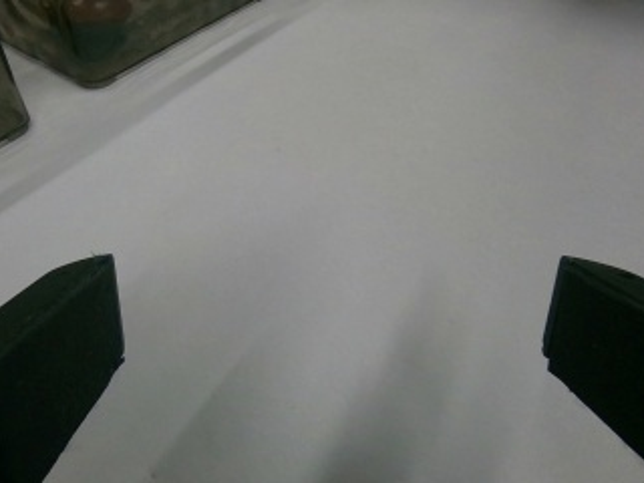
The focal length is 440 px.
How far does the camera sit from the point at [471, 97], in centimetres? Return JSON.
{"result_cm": 25.0}

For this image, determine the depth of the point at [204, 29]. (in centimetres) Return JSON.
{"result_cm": 25.1}

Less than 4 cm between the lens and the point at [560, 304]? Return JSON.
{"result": false}

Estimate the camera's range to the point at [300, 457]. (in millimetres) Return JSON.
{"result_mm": 122}

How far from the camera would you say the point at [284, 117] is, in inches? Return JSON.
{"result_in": 8.4}

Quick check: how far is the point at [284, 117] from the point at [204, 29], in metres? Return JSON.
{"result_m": 0.090}

